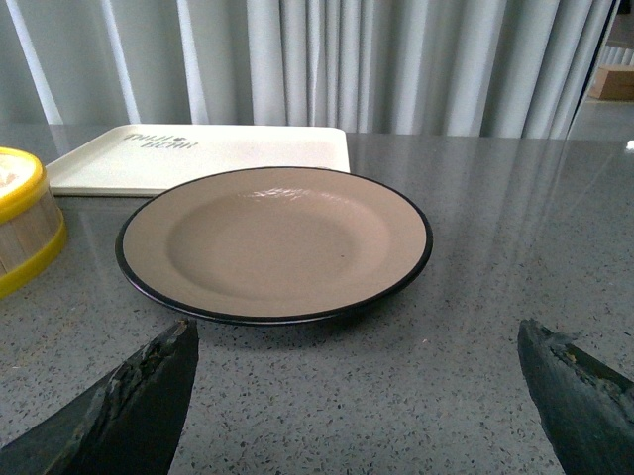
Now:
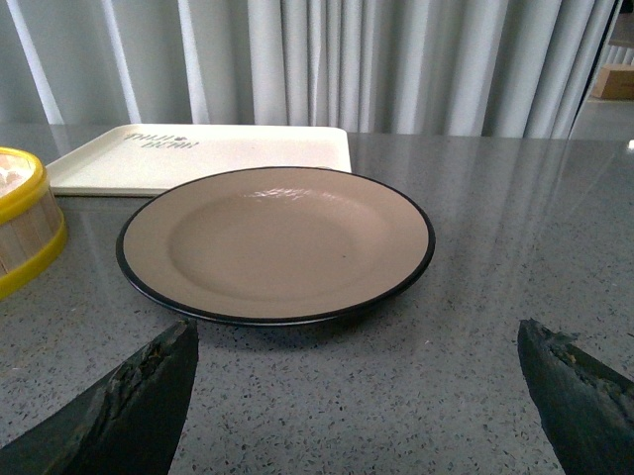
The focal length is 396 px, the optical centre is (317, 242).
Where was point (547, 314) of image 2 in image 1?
[544, 312]
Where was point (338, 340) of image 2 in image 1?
[336, 339]
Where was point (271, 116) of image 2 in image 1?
[270, 116]
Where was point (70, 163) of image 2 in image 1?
[70, 163]
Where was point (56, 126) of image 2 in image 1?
[56, 126]
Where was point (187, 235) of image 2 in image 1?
[186, 234]
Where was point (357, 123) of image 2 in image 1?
[355, 123]
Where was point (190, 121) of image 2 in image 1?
[189, 121]
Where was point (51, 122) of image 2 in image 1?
[50, 122]
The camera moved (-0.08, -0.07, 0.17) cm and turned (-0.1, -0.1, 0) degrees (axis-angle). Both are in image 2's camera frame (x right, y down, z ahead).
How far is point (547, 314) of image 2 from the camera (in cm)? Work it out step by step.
In image 1: (544, 312)
Lens distortion: small
Corrected for the turn = (544, 312) rotated by (0.1, 0.1, 0) degrees = (545, 311)
Disparity in y = 311 - 314 = -3 px, too small to triangulate
Depth by eye ≈ 27.9 cm
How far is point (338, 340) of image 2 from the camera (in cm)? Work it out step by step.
In image 1: (336, 339)
Lens distortion: small
Corrected for the turn = (336, 339) rotated by (0.1, 0.1, 0) degrees = (337, 338)
Disparity in y = 338 - 340 = -2 px, too small to triangulate
Depth by eye ≈ 25.3 cm
